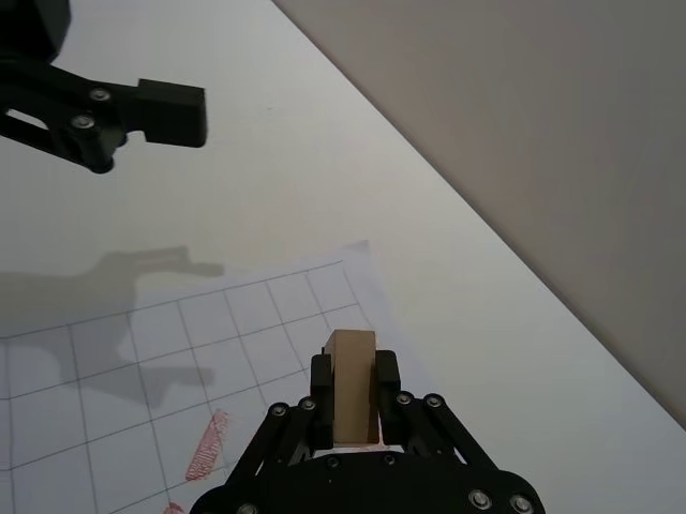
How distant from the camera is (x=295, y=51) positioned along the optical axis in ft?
1.682

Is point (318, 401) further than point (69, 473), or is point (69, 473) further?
point (69, 473)

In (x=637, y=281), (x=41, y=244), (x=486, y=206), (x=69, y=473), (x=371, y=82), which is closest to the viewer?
(x=69, y=473)

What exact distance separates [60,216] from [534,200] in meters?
0.394

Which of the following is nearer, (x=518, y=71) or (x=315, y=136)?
(x=518, y=71)

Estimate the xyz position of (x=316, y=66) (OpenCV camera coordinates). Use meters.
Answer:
(-0.030, -0.229, 0.505)

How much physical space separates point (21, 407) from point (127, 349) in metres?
0.059

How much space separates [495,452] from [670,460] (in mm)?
139

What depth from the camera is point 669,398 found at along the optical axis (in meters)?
0.329

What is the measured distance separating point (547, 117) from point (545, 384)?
222mm

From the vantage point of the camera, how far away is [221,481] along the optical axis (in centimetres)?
23.6

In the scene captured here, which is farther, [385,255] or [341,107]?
[341,107]

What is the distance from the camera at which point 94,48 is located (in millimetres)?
438

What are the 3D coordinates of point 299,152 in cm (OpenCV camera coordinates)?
(-4.1, -10.2, 41.0)

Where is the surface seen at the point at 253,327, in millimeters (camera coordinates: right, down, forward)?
(-62, 49, 296)

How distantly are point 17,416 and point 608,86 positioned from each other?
44.2cm

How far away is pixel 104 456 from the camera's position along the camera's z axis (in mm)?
228

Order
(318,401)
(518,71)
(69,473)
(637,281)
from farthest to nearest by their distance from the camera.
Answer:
(518,71) > (637,281) > (69,473) > (318,401)

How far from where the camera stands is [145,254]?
0.309 meters

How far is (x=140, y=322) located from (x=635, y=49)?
389 millimetres

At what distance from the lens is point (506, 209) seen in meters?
0.411

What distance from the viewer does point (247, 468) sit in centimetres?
11.9

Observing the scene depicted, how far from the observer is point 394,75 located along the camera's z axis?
19.08 inches
